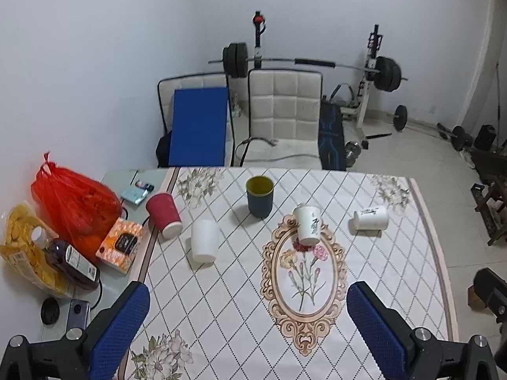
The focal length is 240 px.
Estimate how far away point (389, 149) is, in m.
1.936
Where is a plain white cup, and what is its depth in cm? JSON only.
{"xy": [204, 241], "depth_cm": 56.0}
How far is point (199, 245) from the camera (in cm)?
55.3
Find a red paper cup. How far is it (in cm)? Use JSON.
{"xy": [164, 214], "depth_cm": 60.5}
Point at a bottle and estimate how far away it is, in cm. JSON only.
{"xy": [69, 259], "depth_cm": 44.5}
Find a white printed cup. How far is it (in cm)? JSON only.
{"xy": [308, 225], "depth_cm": 57.1}
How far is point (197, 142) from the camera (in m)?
1.166
